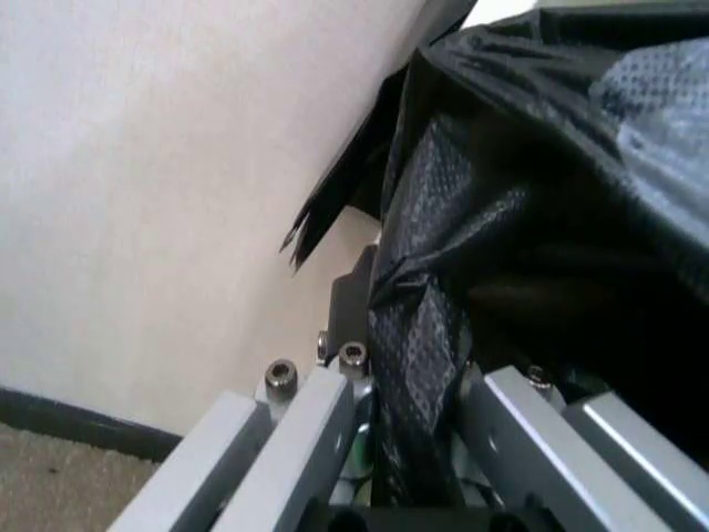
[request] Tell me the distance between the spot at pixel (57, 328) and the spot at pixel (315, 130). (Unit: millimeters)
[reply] About 311 millimeters, straight-line.
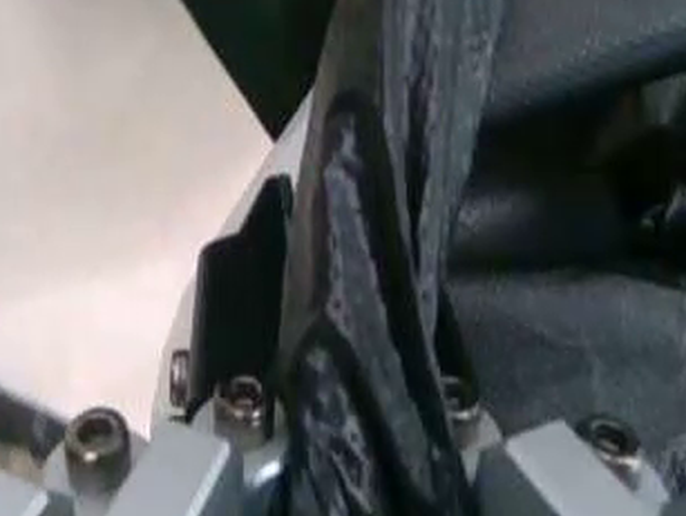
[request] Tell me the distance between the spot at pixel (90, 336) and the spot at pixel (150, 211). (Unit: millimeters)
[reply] About 124 millimeters, straight-line.
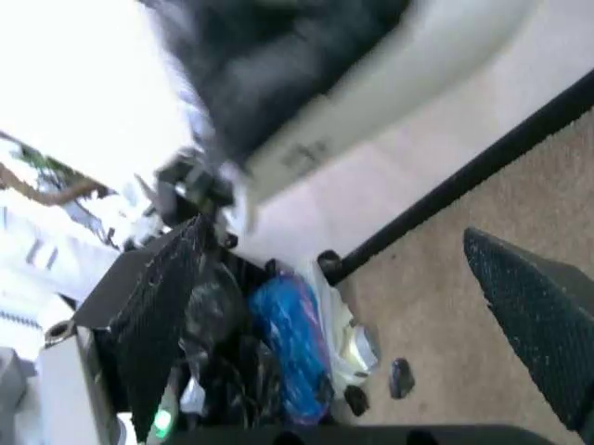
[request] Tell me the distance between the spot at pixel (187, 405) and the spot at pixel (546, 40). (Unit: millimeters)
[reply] About 851 millimeters, straight-line.
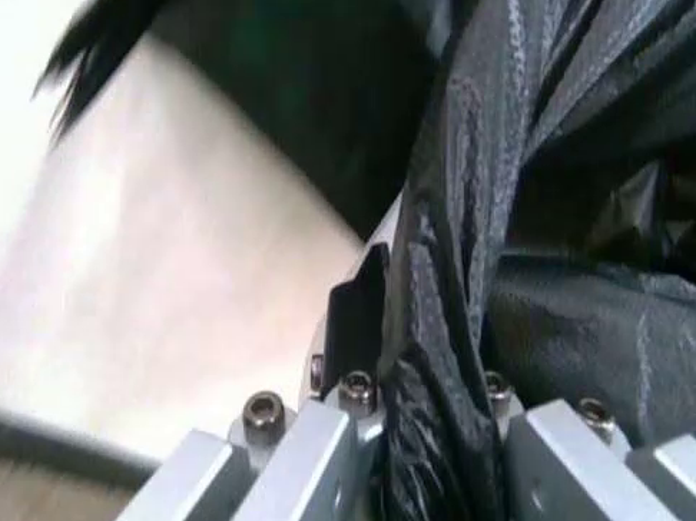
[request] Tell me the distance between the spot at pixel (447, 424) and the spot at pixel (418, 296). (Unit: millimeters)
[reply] About 19 millimeters, straight-line.
